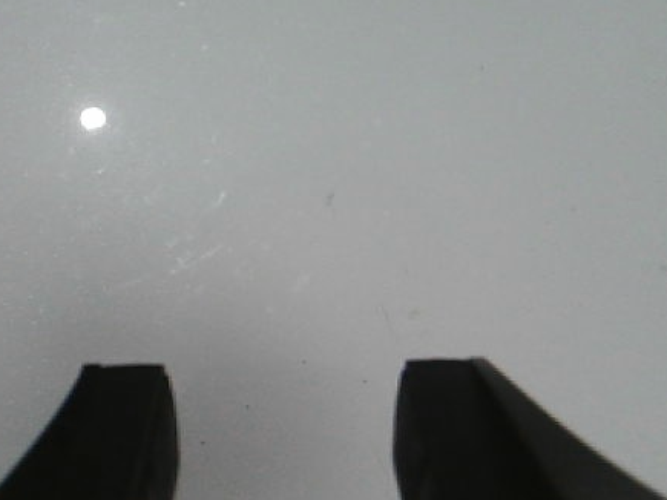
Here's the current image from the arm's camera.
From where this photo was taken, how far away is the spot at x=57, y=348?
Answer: 12 in.
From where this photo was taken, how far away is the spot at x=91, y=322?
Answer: 12 in.
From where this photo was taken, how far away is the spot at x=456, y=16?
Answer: 15 in.
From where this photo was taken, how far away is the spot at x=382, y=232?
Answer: 13 in.
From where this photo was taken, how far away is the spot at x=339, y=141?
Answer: 14 in.
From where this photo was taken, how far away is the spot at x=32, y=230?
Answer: 12 in.
